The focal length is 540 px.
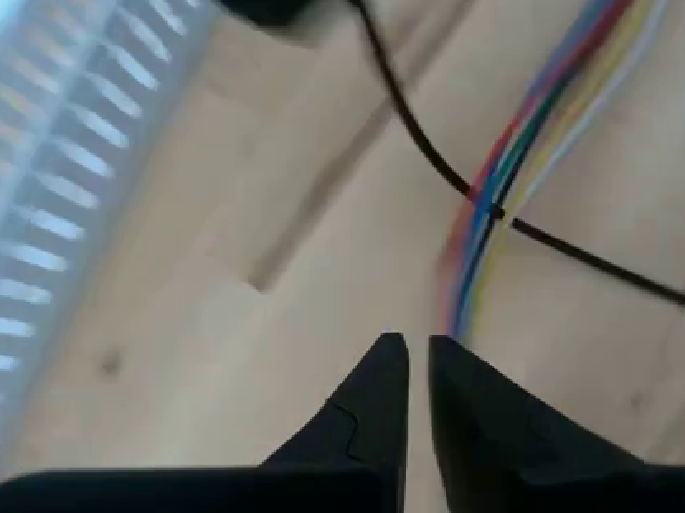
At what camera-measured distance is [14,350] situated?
0.697ft

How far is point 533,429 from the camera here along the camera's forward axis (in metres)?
0.064

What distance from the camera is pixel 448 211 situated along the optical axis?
0.190m

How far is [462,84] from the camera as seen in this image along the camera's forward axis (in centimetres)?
20.2

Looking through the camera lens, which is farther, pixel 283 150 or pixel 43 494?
pixel 283 150

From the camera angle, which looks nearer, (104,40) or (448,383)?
(448,383)

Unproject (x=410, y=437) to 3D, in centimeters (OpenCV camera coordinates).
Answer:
(2.2, 5.9, 17.1)

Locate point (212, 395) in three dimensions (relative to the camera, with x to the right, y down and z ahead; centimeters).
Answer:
(-4.7, 5.1, 19.7)

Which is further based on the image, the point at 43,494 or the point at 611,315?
the point at 611,315

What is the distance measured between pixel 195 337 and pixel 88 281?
60mm

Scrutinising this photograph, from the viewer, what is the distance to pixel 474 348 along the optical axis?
17.3cm

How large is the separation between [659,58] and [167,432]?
0.221 metres

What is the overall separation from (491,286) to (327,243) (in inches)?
2.44

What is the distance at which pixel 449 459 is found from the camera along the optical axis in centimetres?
8.3

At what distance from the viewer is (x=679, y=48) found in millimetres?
180

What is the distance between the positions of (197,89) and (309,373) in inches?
5.46

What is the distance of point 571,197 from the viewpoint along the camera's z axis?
177 mm

